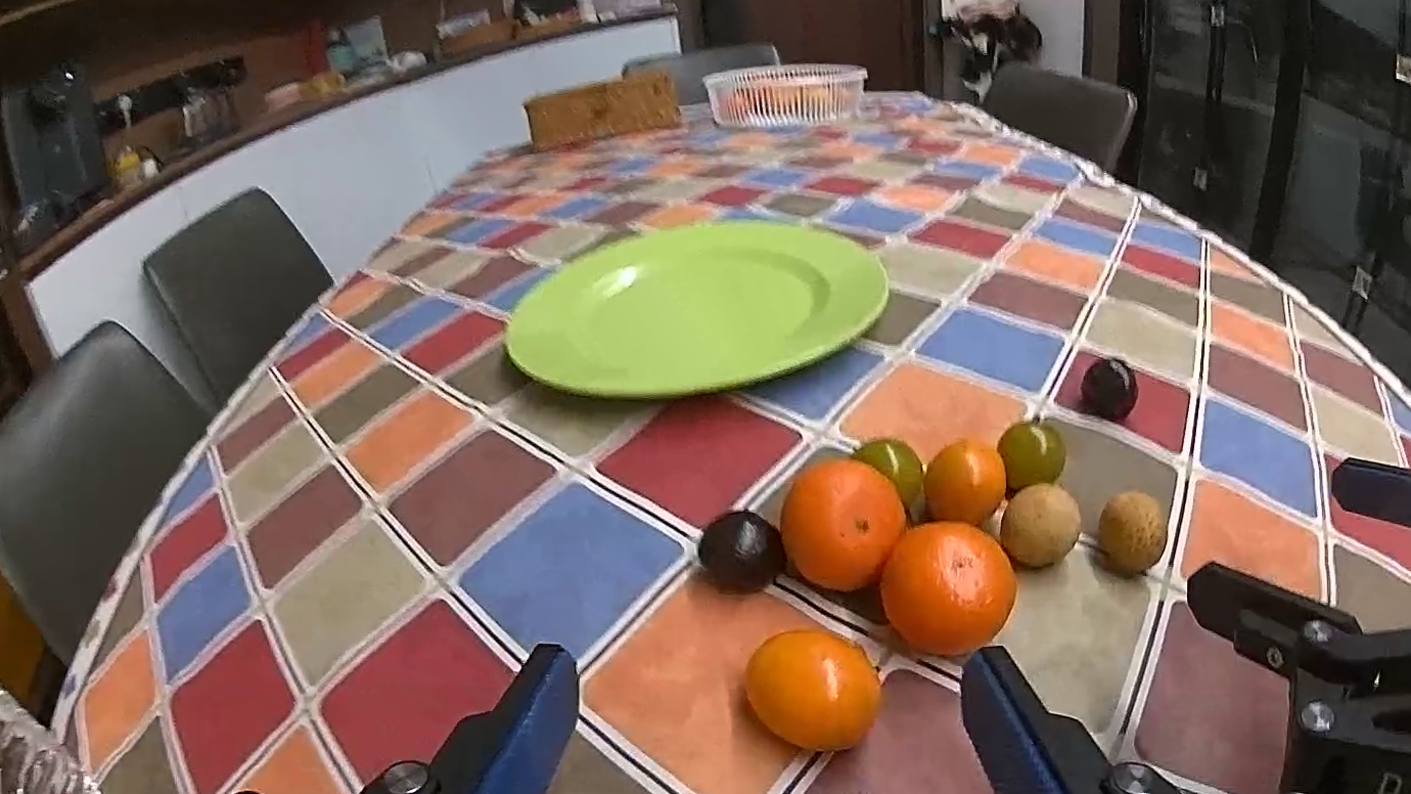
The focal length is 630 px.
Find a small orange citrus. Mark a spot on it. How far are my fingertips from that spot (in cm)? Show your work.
Where the fingertips would meet: pixel (768, 654), depth: about 13.1 cm
Small orange citrus: pixel (949, 581), depth: about 16.6 cm
Forward = object depth - fingertip depth = 16.6 - 13.1 = 3.5 cm
Right of the fingertips: about 4.9 cm
Down from the fingertips: about -1.0 cm
Distance = sqrt(forward^2 + right^2 + down^2) = sqrt(3.5^2 + 4.9^2 + (-1.0)^2) = 6.1 cm
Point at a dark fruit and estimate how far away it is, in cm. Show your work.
Position in the image: (738, 549)
Opposite edges: (704, 570), (778, 533)
Size in pixels = sqrt((778 - 704)^2 + (570 - 533)^2) = 83 px
Real size: about 2.7 cm
Distance = focal length * real size / size in pixels = 630 * 2.7 / 83 = 20.5 cm
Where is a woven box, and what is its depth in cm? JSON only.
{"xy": [642, 101], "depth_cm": 86.5}
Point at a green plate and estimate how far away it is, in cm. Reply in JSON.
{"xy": [693, 309], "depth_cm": 35.6}
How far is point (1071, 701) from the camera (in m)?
0.166
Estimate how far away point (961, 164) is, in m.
0.611
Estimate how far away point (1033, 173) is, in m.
0.589
